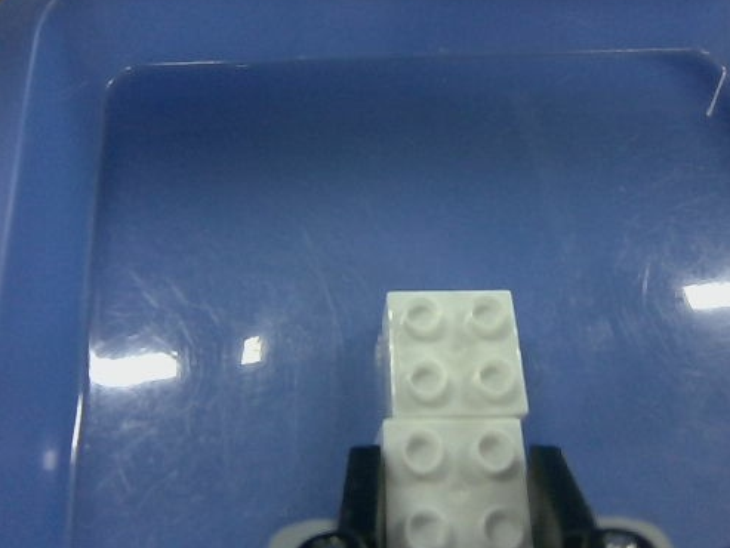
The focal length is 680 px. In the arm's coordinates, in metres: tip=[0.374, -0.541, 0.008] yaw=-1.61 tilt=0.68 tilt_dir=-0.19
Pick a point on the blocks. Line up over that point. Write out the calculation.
Blocks: at (456, 397)
Where the gripper would land: (456, 494)
Error right in the image ≈ -0.002 m
Error up in the image ≈ 0.019 m
Image right, in the arm's axes = (cos(yaw), sin(yaw)) = (cos(-1.61), sin(-1.61)) = (-0.039, -0.999)
Image up, in the arm's axes = (-sin(yaw), cos(yaw)) = (0.999, -0.039)
Move = error right × image right + error up × image up = -0.002 × (-0.039, -0.999) + 0.019 × (0.999, -0.039) = (0.019, 0.001) m
Goal = tip + move = (0.374, -0.541) + (0.019, 0.001) = (0.393, -0.540) m
Distance to move = √(0.019² + 0.001²) = 0.019 m
Lined up before the move (within 0.02 m)? 0.019 < 0.02, so yes
